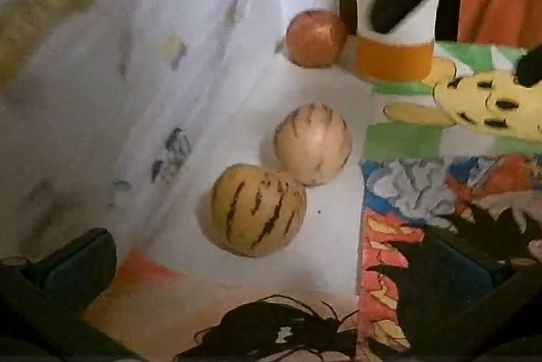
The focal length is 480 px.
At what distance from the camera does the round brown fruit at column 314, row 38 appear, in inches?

18.8 in.

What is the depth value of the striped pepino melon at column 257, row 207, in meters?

0.236 m.

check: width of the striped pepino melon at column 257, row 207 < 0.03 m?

Nope.

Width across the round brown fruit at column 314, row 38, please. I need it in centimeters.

6.4 cm.

